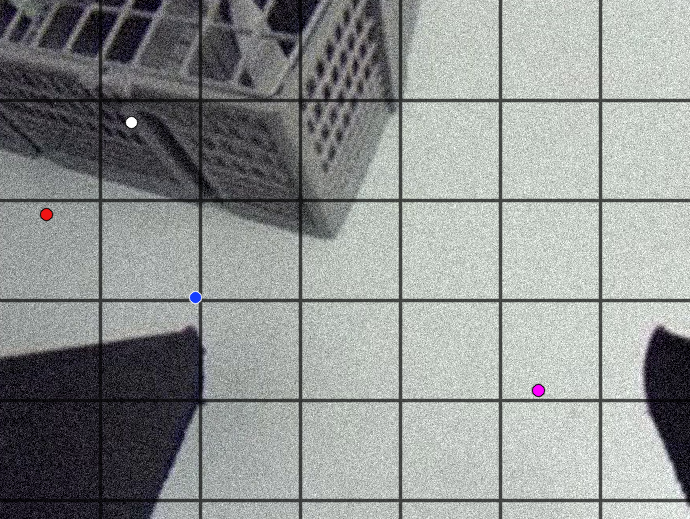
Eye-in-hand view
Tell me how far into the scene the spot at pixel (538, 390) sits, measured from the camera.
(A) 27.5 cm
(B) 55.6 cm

A

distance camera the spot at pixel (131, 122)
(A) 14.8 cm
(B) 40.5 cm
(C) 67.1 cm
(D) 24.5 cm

D

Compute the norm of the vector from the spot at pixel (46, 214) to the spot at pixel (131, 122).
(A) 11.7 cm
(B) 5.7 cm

A

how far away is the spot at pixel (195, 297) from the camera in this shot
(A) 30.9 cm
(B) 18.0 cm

A

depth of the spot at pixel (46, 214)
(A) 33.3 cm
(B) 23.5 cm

A

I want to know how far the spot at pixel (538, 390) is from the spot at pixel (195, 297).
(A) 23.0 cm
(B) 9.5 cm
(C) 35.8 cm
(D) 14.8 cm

D

